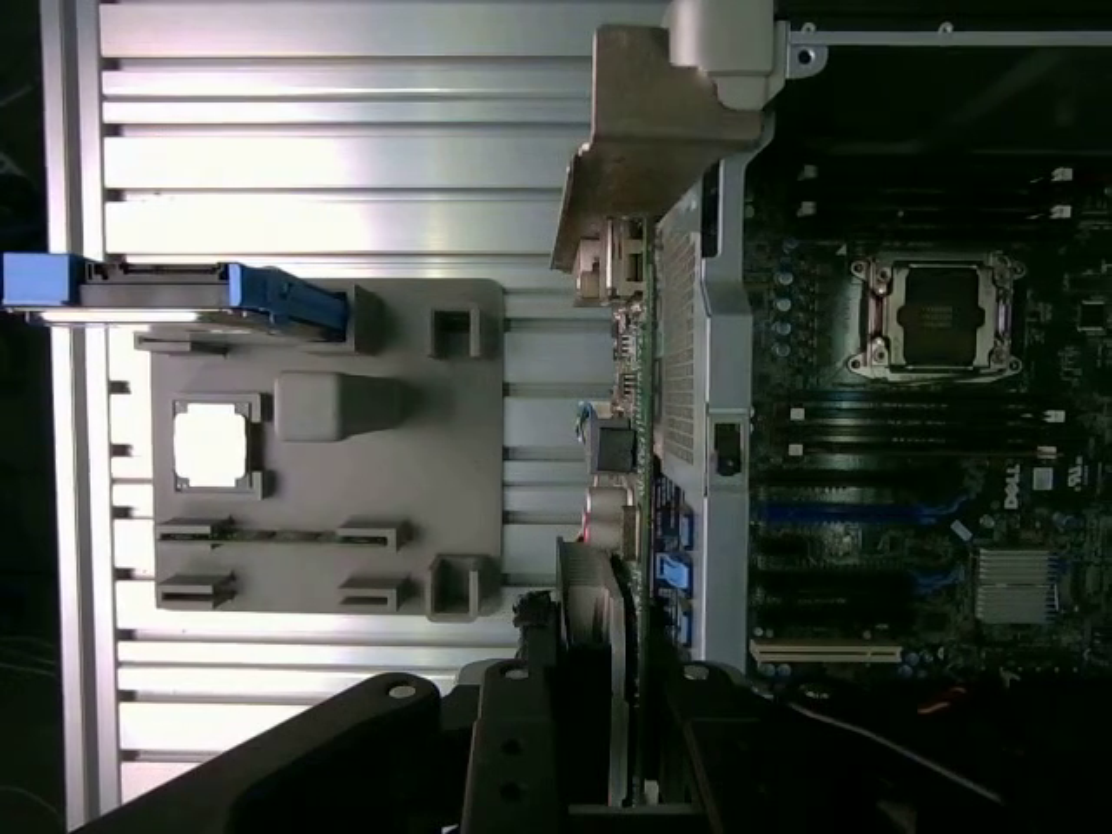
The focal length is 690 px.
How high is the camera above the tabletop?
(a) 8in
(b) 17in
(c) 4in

b

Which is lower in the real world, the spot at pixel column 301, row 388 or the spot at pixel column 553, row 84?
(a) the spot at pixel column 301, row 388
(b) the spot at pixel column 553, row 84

b

